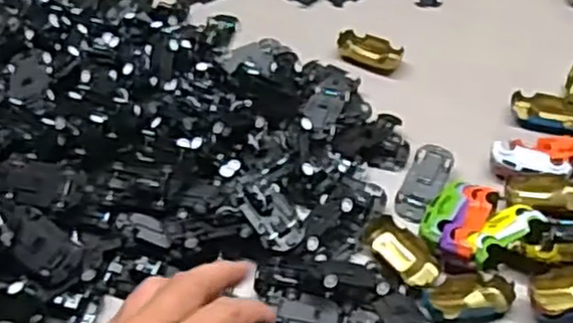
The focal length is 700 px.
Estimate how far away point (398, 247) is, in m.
0.494
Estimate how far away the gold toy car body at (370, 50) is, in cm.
65.2
